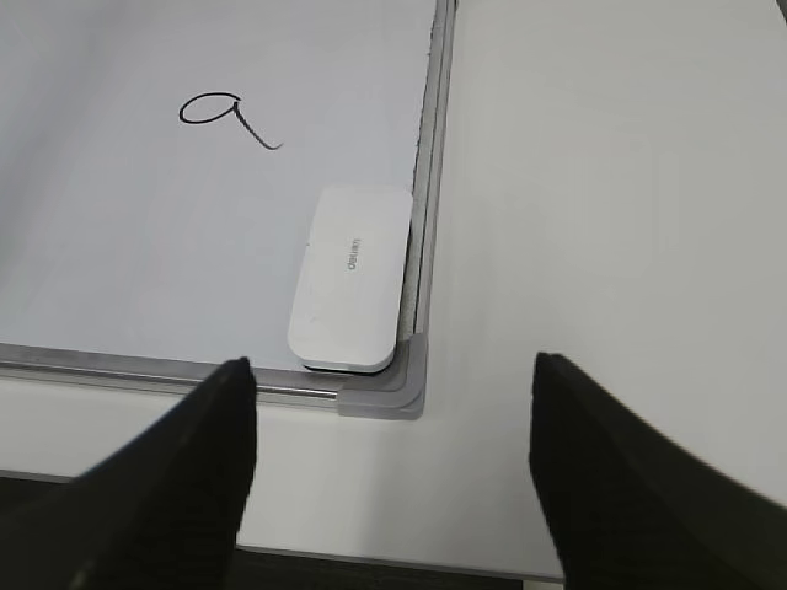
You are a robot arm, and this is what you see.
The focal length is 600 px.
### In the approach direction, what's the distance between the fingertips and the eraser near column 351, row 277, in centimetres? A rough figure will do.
about 23 cm

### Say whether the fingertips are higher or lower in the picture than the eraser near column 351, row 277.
lower

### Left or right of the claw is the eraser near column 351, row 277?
left

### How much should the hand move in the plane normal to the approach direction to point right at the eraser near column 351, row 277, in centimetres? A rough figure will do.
2 cm to the left, 8 cm down

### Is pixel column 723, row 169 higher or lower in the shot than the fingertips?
higher

